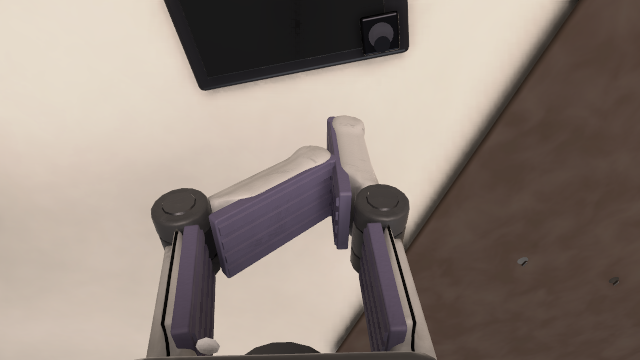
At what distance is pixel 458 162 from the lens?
1.230 feet

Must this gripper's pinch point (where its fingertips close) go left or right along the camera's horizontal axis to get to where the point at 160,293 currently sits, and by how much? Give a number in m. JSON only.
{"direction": "left", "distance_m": 0.031}

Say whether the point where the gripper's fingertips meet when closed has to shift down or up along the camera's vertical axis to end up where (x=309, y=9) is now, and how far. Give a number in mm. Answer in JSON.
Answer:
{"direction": "up", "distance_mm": 116}

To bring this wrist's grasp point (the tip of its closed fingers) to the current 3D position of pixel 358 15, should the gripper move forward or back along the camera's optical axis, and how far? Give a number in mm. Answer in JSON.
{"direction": "forward", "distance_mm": 137}

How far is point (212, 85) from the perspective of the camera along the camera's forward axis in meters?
0.303

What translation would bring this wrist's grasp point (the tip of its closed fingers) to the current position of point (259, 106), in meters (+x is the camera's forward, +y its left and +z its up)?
(0.191, 0.046, 0.058)

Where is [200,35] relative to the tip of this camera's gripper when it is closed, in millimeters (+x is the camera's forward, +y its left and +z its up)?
(140, 80, 100)

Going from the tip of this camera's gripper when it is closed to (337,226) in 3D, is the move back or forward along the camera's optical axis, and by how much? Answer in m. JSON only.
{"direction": "back", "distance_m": 0.021}

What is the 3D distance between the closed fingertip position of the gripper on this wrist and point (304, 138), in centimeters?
21.6

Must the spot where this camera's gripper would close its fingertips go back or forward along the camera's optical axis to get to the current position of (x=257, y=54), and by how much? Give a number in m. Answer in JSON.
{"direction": "forward", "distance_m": 0.151}

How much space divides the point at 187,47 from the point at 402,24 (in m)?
0.160

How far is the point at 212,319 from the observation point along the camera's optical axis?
0.098 m

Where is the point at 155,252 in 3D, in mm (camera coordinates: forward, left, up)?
(432, 186, -82)

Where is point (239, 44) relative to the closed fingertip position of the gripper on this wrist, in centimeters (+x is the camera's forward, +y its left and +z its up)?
(14.6, 5.3, 9.5)

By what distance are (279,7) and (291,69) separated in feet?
0.153

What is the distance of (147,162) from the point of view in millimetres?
357

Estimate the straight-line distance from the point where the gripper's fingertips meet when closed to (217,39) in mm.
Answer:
186

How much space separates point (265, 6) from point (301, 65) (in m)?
0.050

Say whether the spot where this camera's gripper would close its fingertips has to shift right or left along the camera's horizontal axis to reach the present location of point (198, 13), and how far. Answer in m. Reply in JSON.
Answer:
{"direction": "left", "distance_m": 0.079}

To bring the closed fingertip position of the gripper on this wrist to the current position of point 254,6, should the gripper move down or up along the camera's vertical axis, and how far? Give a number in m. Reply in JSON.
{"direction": "up", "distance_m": 0.116}
